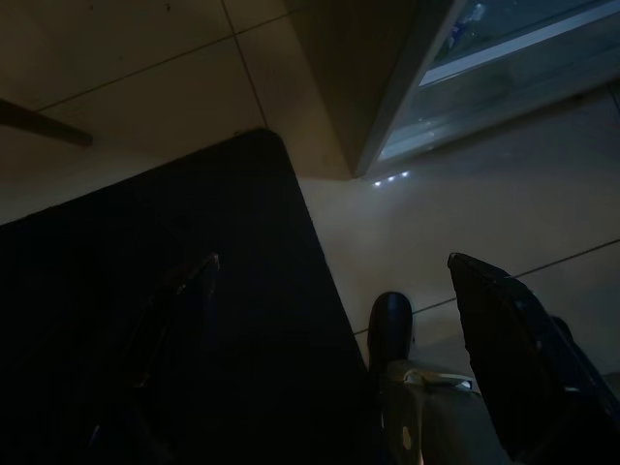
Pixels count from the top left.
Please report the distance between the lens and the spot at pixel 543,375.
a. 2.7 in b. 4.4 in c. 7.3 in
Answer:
a
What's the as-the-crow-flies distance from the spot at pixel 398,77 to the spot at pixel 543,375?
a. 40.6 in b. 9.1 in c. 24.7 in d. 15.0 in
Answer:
b
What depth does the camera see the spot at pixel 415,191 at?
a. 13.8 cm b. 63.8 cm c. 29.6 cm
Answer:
b
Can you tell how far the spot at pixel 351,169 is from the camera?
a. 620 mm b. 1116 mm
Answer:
a
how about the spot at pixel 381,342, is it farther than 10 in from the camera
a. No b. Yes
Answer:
b
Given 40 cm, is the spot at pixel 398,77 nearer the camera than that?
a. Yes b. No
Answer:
a
